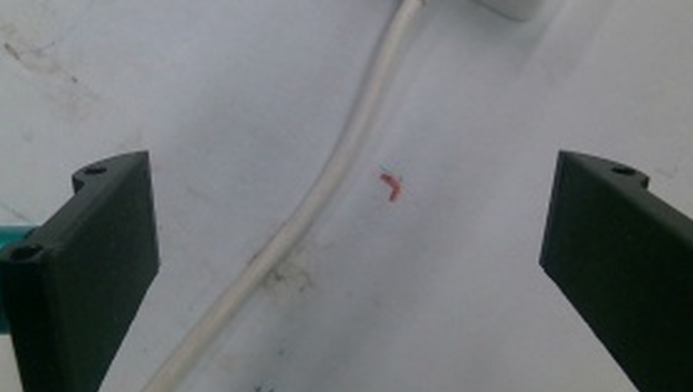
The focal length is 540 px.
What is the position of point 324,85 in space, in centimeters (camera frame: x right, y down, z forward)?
(-0.9, -4.5, 21.7)

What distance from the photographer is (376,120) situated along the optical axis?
21.5 cm

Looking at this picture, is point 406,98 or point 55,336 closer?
point 55,336

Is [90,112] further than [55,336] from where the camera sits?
Yes

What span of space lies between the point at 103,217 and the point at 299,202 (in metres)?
0.129

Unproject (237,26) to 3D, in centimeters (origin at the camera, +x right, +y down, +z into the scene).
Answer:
(-4.6, -7.1, 22.1)

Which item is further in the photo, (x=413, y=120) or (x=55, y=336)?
(x=413, y=120)

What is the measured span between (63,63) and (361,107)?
130mm

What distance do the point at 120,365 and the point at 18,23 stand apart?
6.09 inches

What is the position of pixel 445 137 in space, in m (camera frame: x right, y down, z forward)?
(0.038, -0.023, 0.214)

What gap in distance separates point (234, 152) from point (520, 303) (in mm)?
124

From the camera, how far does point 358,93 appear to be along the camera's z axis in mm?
216

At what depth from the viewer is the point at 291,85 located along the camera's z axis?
0.217 metres

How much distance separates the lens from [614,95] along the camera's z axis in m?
0.214

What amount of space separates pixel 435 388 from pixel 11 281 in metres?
0.166

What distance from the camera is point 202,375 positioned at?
20.5 centimetres

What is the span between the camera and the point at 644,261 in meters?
0.087

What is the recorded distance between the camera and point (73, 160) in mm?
216

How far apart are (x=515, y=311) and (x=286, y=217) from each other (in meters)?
0.092

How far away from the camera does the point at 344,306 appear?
207mm

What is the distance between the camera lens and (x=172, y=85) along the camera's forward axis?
0.219 m
